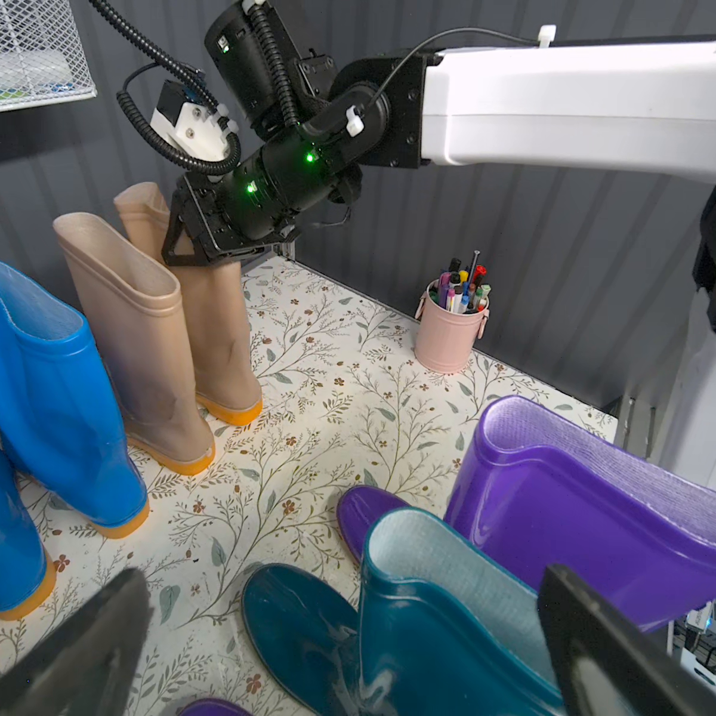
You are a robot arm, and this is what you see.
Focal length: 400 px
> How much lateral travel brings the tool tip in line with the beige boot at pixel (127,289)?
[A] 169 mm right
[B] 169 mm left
[B]
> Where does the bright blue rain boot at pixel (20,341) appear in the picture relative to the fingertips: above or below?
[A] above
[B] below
[A]
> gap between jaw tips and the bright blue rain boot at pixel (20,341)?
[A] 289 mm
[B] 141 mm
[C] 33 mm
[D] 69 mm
[A]
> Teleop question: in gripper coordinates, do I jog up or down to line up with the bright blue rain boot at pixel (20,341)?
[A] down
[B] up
[A]
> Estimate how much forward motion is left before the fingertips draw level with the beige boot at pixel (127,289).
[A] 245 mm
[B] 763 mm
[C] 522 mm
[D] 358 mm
[A]
